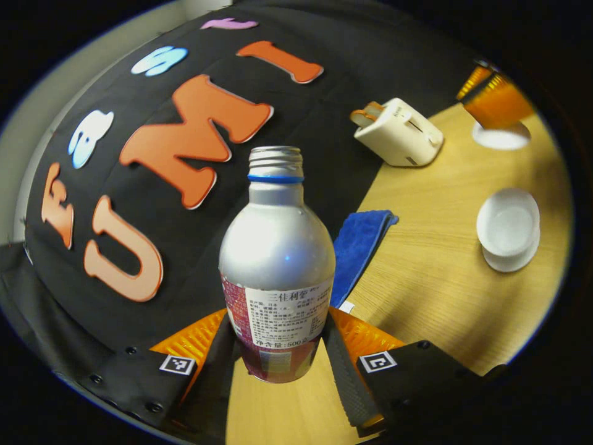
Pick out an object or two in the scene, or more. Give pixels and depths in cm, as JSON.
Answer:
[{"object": "table", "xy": [435, 290], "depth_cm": 20.1}, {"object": "uncapped bottle", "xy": [276, 260], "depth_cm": 8.0}]

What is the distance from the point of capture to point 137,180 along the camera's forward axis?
0.384m

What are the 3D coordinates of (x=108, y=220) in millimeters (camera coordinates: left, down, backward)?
(507, -11, -354)

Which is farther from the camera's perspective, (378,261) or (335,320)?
(378,261)

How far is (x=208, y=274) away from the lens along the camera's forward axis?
1.491 ft

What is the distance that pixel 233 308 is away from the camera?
0.305ft

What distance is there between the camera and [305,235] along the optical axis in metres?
0.087

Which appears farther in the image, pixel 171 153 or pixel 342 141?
pixel 342 141

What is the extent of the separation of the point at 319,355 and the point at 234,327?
0.297 metres

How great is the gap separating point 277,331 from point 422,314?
21.3cm

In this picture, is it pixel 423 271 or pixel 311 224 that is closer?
pixel 311 224

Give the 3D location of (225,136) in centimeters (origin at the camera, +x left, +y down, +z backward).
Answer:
(17.4, -24.9, -43.3)

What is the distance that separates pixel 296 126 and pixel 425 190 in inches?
15.09

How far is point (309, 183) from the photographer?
0.517 metres

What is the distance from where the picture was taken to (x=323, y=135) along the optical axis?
0.517 m

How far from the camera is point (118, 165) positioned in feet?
1.178

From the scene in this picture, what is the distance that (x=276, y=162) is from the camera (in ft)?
0.277

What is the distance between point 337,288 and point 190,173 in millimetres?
449
